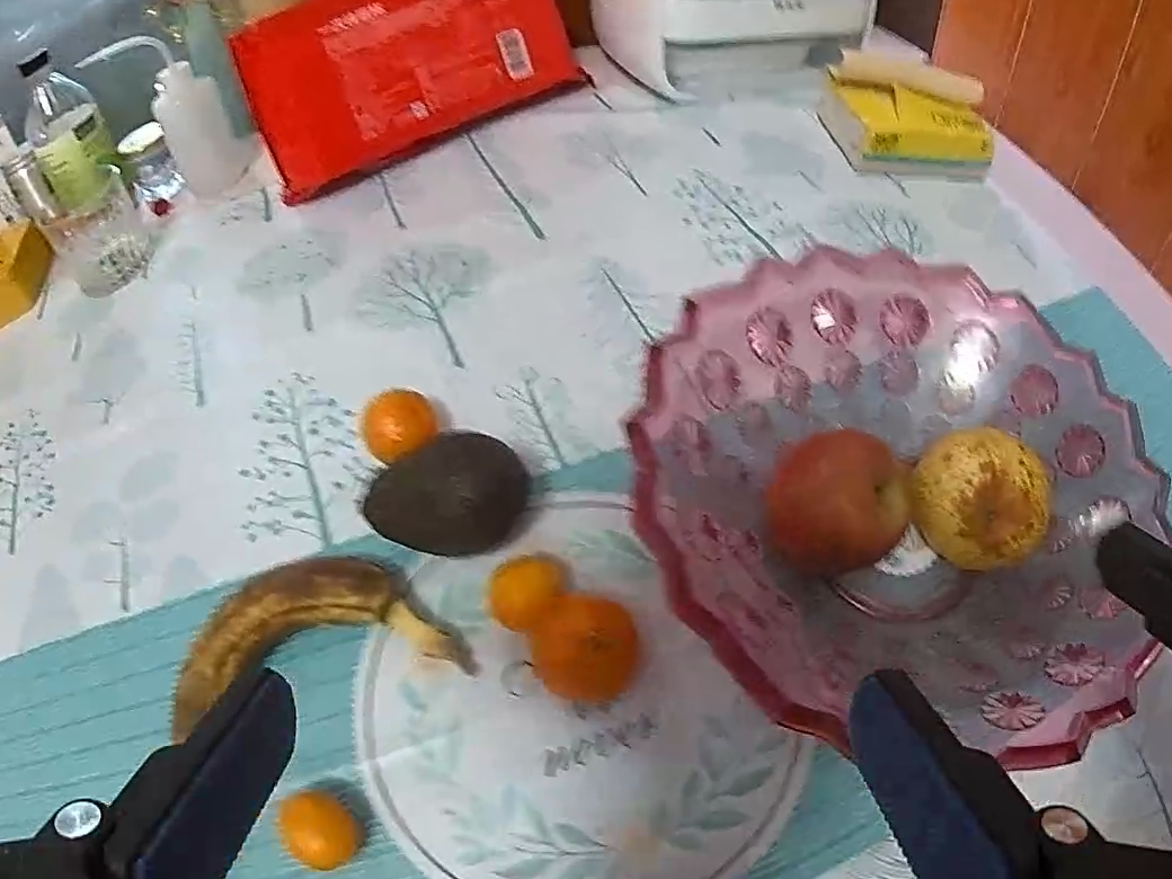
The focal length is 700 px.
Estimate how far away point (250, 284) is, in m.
0.454
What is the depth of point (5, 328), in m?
0.471
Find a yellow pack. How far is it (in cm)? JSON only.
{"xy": [914, 123], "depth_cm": 45.0}
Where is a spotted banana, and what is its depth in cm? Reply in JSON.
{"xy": [277, 618], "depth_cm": 28.9}
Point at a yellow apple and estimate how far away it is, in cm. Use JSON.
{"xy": [983, 498], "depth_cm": 26.8}
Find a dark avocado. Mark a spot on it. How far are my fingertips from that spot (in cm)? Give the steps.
Where the fingertips would meet: at (561, 663), depth ≈ 13.1 cm
Dark avocado: at (449, 493), depth ≈ 29.5 cm
Forward = object depth − fingertip depth = 29.5 − 13.1 = 16.4 cm
Right of the fingertips ≈ -4.9 cm
Down from the fingertips ≈ -3.0 cm
Straight-line distance = √(forward² + right² + down²) = √(16.4² + (-4.9)² + (-3.0)²) = 17.4 cm
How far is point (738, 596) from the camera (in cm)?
26.6
